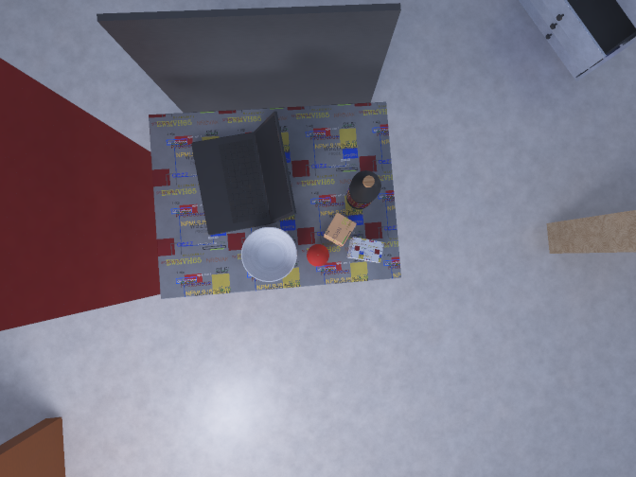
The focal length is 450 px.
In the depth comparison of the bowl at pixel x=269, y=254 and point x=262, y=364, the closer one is the bowl at pixel x=269, y=254.
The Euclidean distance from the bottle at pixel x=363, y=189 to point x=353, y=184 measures 5 cm.
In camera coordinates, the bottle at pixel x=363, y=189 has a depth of 125 cm.
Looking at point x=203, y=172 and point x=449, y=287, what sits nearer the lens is point x=203, y=172.
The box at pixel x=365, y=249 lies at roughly 136 cm from the camera.
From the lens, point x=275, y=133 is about 137 cm away.
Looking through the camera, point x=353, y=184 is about 128 cm away.
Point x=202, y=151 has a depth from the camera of 152 cm.
